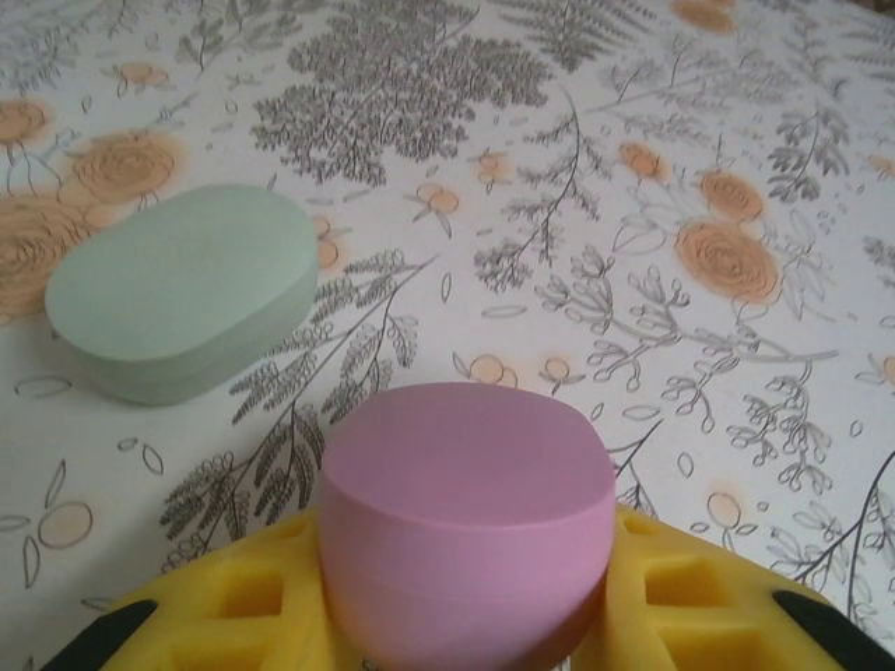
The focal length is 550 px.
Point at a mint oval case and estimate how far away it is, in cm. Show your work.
Location: (182, 287)
Edges: (75, 356), (312, 221)
Apparent span = sqrt((312 - 75)**2 + (356 - 221)**2) = 273 px
Real span ~ 5.8 cm
Distance = focal length * real span / apparent span = 550 * 5.8 / 273 = 11.7 cm
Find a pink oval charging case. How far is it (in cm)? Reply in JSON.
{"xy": [469, 503], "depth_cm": 5.9}
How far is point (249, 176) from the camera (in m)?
0.173
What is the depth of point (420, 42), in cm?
24.3
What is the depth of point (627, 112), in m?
0.241
